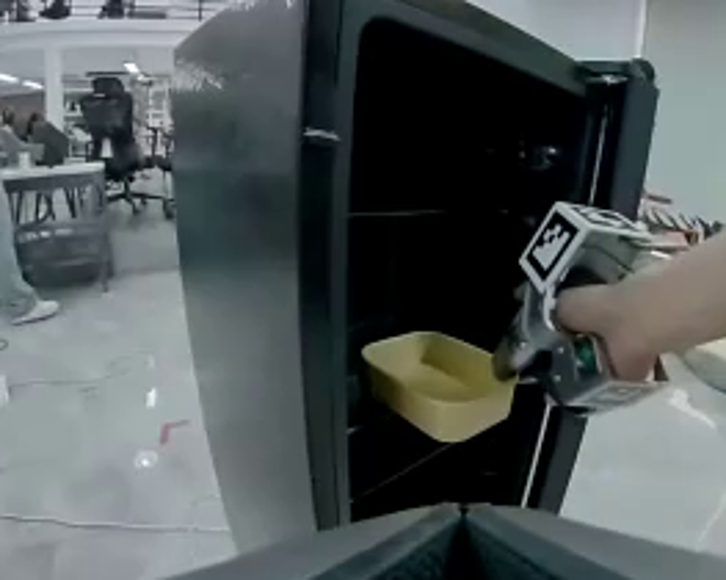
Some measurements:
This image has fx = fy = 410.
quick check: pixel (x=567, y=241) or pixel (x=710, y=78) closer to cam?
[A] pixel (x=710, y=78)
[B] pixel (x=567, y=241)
B
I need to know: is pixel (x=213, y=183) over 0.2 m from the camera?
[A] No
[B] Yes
B
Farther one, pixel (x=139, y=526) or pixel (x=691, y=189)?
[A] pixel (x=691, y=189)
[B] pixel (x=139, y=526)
A
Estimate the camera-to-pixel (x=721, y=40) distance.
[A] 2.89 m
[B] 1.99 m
B
